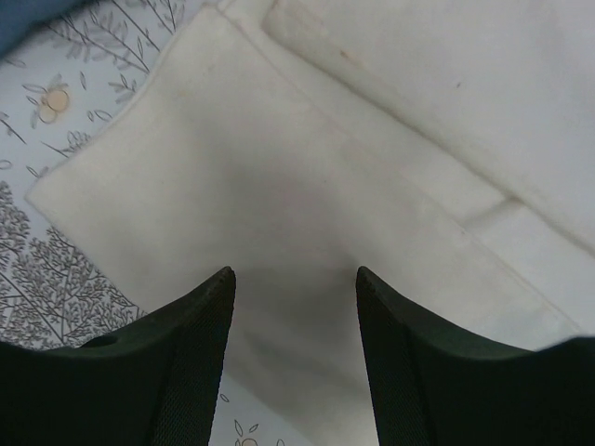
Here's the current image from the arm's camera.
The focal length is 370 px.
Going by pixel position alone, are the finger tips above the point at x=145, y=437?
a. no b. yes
b
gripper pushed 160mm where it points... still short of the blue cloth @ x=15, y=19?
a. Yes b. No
b
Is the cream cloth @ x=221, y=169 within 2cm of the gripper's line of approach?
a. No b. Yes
a
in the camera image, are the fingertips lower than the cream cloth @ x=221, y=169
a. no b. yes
b
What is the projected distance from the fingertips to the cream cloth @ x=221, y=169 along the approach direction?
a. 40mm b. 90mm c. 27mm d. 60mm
a
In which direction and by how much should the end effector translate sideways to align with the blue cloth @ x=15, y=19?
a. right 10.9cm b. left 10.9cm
b
